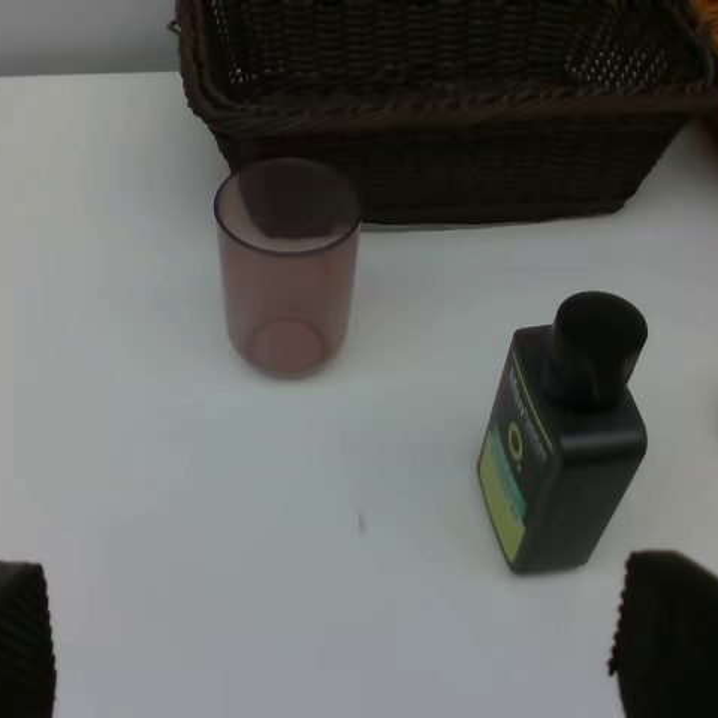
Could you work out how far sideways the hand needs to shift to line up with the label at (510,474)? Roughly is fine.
Right by 3 inches.

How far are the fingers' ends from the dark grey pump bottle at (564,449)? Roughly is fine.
Around 9 inches.

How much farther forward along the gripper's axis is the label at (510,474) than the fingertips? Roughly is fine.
Around 9 inches.

